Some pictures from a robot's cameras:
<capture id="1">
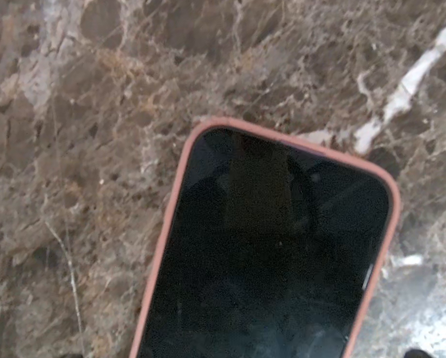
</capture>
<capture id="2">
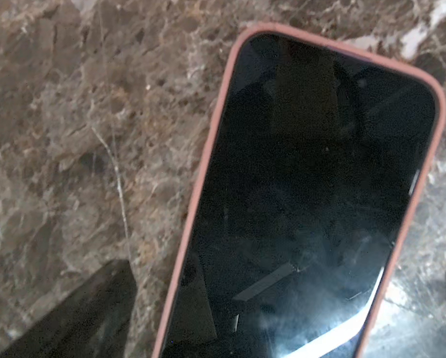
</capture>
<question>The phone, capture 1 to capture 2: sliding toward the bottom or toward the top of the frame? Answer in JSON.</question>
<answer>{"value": "toward the top"}</answer>
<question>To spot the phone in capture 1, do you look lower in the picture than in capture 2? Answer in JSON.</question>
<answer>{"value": "yes"}</answer>
